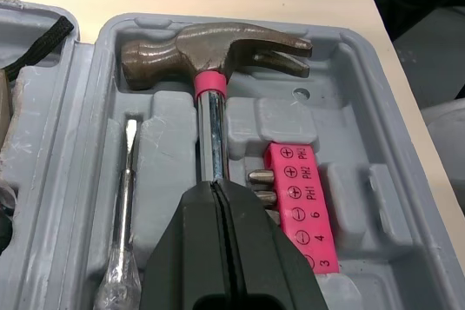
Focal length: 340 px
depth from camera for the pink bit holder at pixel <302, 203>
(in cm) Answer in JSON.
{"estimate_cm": 11}
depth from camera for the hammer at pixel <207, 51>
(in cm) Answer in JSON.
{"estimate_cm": 13}
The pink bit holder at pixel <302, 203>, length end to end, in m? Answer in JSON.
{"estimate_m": 0.04}
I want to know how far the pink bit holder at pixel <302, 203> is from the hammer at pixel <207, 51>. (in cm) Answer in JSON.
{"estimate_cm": 7}
